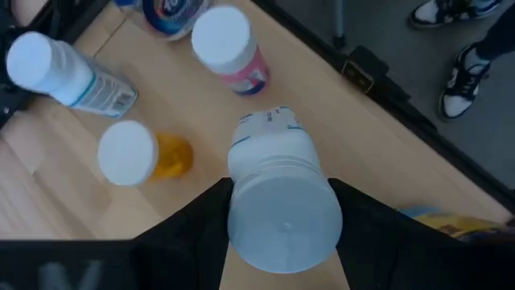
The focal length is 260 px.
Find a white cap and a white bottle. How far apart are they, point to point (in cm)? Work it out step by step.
White cap: pixel (127, 155), depth ≈ 18.2 cm
White bottle: pixel (49, 68), depth ≈ 18.8 cm
Gap across the image ≈ 8.8 cm
Depth gap = 18.8 - 18.2 = 0.6 cm
Straight-line distance = sqrt(gap across the image^2 + depth gap^2) = sqrt(8.8^2 + 0.6^2) = 8.8 cm
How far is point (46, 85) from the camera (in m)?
0.193
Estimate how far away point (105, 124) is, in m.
0.441
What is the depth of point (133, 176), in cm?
17.8
